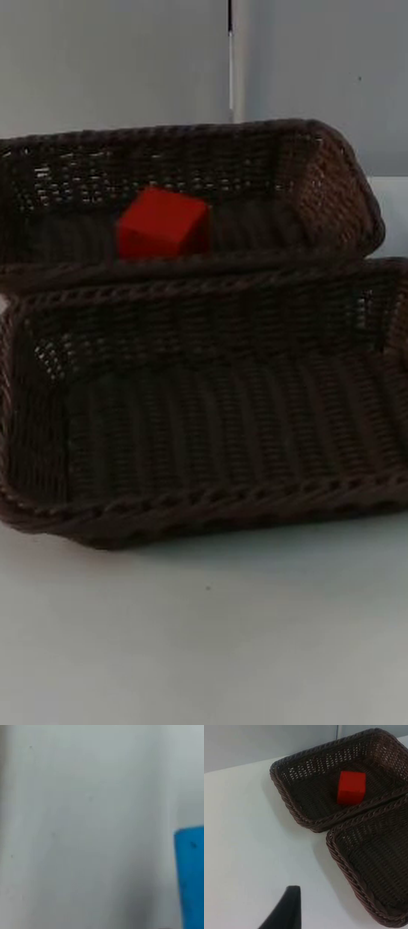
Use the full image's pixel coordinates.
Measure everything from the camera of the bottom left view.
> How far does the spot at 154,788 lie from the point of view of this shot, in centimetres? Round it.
17 centimetres
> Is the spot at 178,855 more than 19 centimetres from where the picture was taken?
no
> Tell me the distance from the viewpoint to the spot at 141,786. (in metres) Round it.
0.17 metres
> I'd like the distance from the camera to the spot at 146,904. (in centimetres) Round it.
16 centimetres
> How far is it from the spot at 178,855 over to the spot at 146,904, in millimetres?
51 millimetres
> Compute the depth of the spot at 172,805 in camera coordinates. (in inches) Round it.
7 inches
